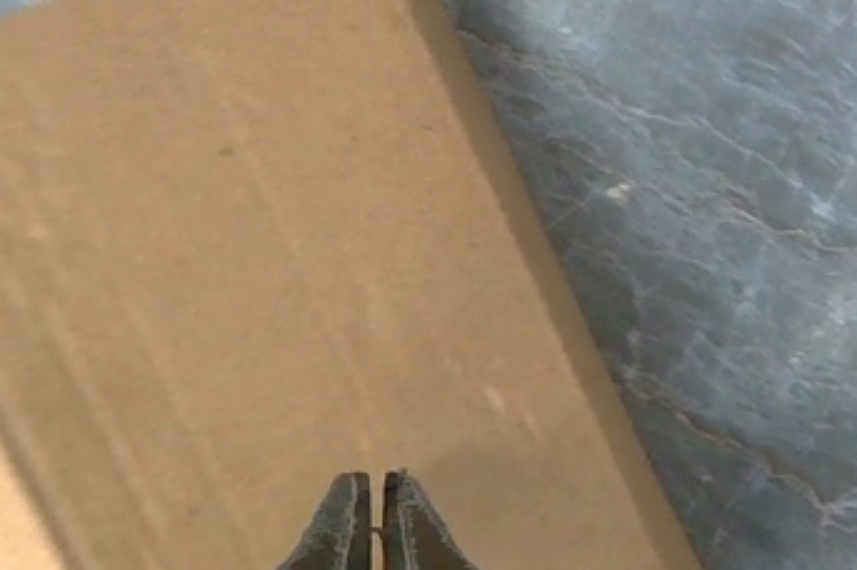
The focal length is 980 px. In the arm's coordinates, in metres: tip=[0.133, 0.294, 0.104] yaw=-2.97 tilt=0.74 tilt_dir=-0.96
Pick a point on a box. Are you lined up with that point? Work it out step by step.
Box: pixel (18, 323)
Spot straight below the gripper: (423, 456)
Error right in the picture ≈ -0.055 m
Error up in the picture ≈ 0.027 m
Picture right, in the arm's axes = (cos(yaw), sin(yaw)) = (cos(-2.97), sin(-2.97)) = (-0.985, -0.171)
Picture up, in the arm's axes = (-sin(yaw), cos(yaw)) = (0.171, -0.985)
Move = error right × picture right + error up × picture up = -0.055 × (-0.985, -0.171) + 0.027 × (0.171, -0.985) = (0.059, -0.017) m
New position = tip + move = (0.133, 0.294) + (0.059, -0.017) = (0.192, 0.277) m
Length of the move = √(0.059² + (-0.017)²) = 0.061 m
Lined up (within 0.02 m)? 0.061 ≥ 0.02, so no
